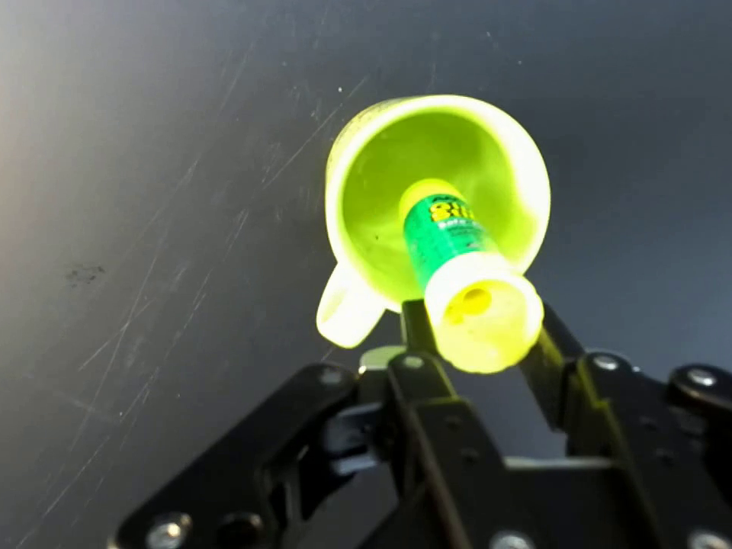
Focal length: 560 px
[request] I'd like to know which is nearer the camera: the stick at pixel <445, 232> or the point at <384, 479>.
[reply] The stick at pixel <445, 232>.
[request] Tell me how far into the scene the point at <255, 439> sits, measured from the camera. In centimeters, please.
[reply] 10.0 centimeters.
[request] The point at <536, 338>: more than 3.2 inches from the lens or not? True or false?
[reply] True.
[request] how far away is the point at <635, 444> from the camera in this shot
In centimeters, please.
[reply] 9.1 centimeters.
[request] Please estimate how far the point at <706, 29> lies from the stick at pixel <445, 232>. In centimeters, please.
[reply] 22.2 centimeters.
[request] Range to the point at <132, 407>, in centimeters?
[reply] 33.0 centimeters.
